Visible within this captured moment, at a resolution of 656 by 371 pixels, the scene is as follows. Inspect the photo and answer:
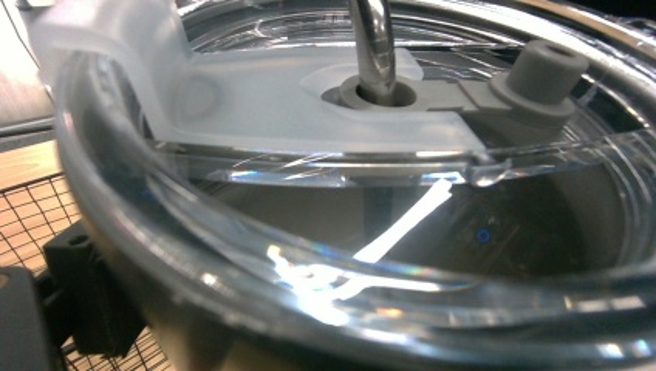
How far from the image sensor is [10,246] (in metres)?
0.282

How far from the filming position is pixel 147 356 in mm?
232

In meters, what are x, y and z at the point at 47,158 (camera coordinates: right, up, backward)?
(-0.312, 0.030, -0.370)

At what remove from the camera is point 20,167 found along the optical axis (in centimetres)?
35.3

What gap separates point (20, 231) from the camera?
295 millimetres

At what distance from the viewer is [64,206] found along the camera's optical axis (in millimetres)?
320

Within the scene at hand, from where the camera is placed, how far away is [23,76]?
1.681 m

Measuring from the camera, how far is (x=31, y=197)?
31.3cm

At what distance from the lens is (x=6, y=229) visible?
0.294 metres

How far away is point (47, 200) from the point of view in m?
0.325
